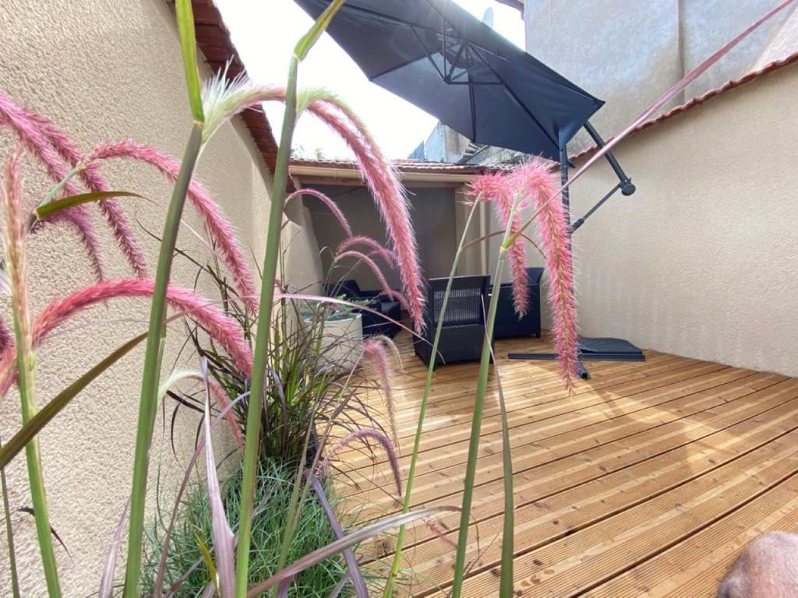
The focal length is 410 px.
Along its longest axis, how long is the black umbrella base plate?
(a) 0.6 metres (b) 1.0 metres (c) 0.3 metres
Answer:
b
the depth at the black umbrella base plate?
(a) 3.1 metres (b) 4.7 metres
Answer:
a
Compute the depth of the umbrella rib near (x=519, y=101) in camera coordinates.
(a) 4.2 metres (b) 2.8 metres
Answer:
b
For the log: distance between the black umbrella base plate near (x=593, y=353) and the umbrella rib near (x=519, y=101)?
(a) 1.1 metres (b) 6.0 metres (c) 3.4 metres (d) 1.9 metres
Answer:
d
